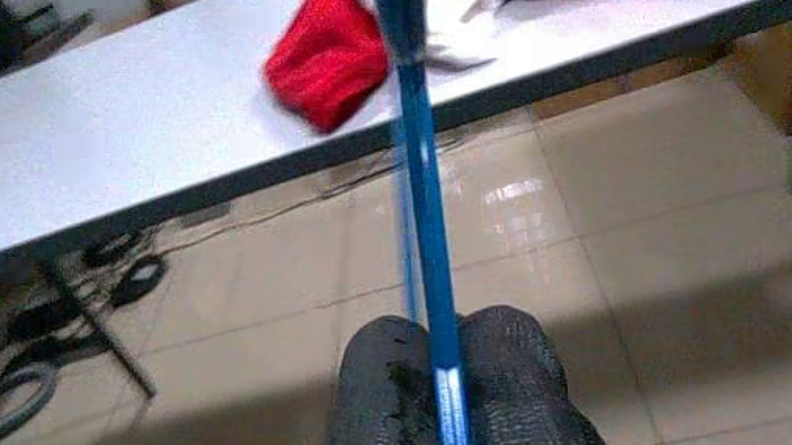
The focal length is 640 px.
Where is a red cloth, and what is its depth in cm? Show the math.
Pixel: (328, 61)
Endpoints: (282, 102), (364, 10)
Size in the image = sqrt((364 - 282)**2 + (102 - 10)**2) = 123 px
Actual size ~ 8.1 cm
Depth = focal length * actual size / size in the image = 640 * 8.1 / 123 = 42.1 cm
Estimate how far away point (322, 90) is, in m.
0.38
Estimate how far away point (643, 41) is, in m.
0.32
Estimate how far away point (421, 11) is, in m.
0.08
